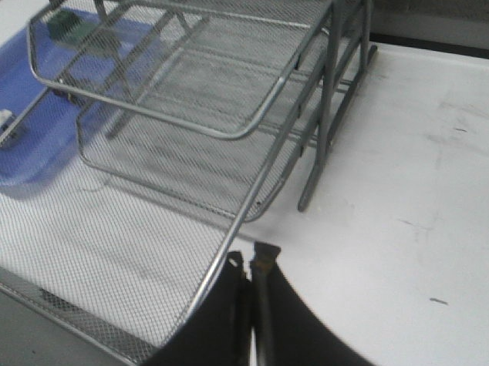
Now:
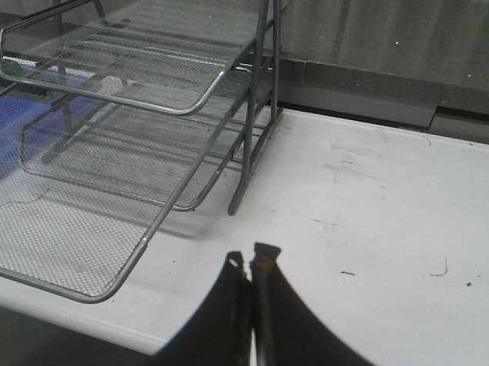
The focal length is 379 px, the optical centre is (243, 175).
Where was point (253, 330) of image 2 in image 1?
on the gripper
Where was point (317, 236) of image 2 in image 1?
[405, 247]
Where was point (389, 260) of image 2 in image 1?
out of view
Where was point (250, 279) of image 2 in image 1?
on the gripper
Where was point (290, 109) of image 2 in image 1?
[388, 43]
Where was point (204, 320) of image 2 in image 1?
on the gripper
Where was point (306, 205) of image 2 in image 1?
[395, 199]
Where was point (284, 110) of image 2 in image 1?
[379, 47]
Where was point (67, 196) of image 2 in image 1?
[131, 182]
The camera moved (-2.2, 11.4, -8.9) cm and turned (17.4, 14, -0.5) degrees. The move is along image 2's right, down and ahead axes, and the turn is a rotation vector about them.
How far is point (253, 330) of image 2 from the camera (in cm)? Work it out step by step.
Match in image 1: it moves with the camera, so can't triangulate
Depth by eye ≈ 10.1 cm
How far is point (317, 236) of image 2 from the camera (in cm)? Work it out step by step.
Match in image 1: (405, 247)
Lens distortion: small
Without the rotation = (405, 247) rotated by (-17.4, -14, 0.5) degrees = (314, 369)
Shift in y = 369 − 236 = 133 px
Pixels from centre = 369 − 175 = 194 px
Depth = (focal length × move down − pixels from centre × move ahead) / shift = (379 × 11.4 − 194 × (-8.9)) / 133 = (4320.6 − (-1726.6)) / 133 = 6047.2 / 133 = 45.5 cm
